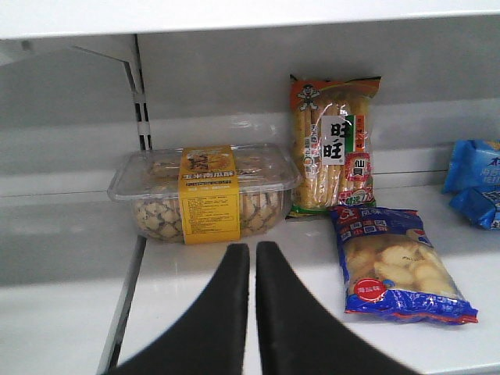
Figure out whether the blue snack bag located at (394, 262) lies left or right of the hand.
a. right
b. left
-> a. right
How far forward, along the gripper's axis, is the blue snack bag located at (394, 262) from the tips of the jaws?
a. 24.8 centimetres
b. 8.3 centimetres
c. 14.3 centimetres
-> a. 24.8 centimetres
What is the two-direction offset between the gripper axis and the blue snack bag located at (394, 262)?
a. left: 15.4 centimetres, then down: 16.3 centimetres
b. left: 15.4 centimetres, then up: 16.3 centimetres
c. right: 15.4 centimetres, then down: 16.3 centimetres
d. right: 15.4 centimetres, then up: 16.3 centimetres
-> c. right: 15.4 centimetres, then down: 16.3 centimetres
